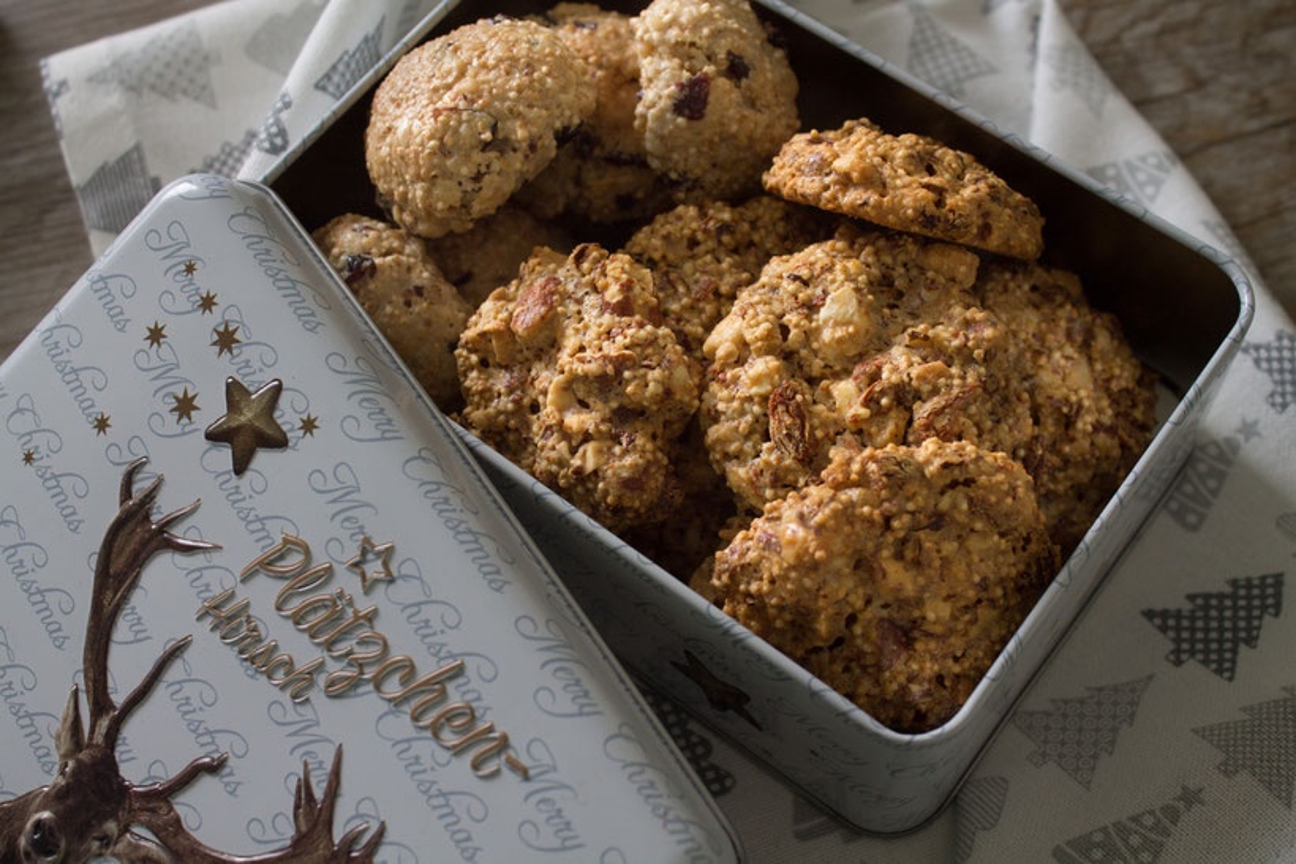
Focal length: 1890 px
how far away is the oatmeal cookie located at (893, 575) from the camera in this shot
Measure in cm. 31.8
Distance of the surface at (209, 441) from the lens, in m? 0.330
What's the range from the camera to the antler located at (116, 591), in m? 0.329
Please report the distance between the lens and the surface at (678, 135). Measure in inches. 14.1
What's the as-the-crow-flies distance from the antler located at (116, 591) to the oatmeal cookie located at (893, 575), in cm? 13.4
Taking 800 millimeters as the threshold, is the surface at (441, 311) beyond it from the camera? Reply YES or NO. NO
